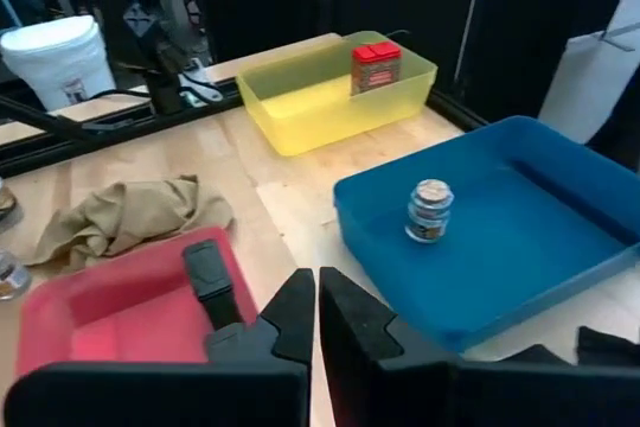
<question>Any idea how wide the small jar at (x=432, y=199) is? Answer in centimeters.</question>
<answer>roughly 4.0 centimeters</answer>
<question>How much does the small jar at (x=432, y=199) measure along its longest side? Answer in centimeters.</question>
<answer>roughly 6.6 centimeters</answer>
<question>How far from the camera would you say the small jar at (x=432, y=199) is? Answer in centimeters.</question>
<answer>roughly 36.4 centimeters</answer>
<question>Distance of the small jar at (x=432, y=199) relative to the blue tray at (x=552, y=208)? Answer in centimeters.</question>
<answer>roughly 16.3 centimeters</answer>
